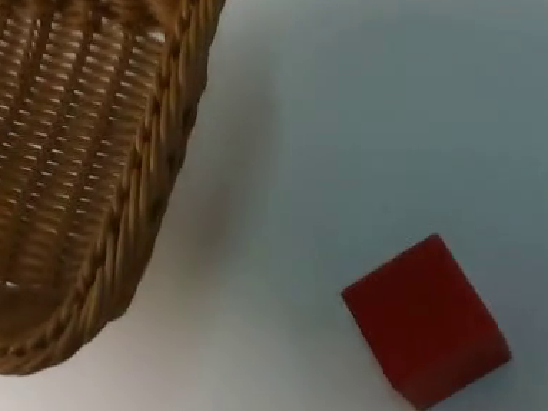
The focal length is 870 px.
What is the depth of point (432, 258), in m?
0.356
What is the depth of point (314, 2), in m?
0.501
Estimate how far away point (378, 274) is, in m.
0.363
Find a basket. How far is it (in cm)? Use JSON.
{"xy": [23, 35], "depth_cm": 50.5}
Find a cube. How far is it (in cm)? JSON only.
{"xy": [432, 335], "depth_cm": 34.4}
